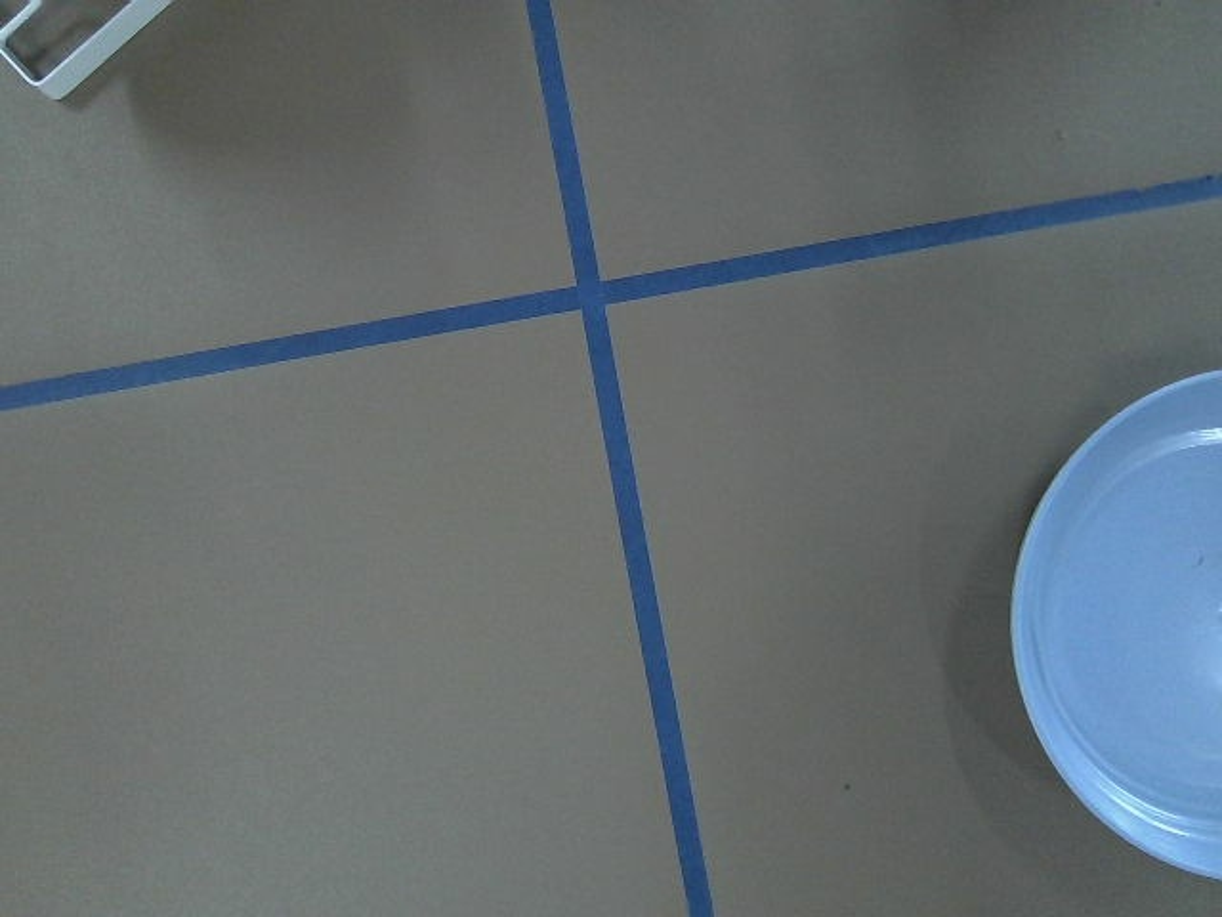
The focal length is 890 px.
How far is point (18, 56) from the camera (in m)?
0.35
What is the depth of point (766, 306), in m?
0.36
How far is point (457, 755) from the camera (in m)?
0.36
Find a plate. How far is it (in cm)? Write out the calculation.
Pixel: (1146, 633)
Edge pixels: (1116, 415), (1116, 831)
Size in pixels = 831 - 415 = 416 px
Physical size ≈ 16.4 cm
Distance from the camera = focal length * physical size / size in pixels = 890 * 16.4 / 416 = 35.1 cm
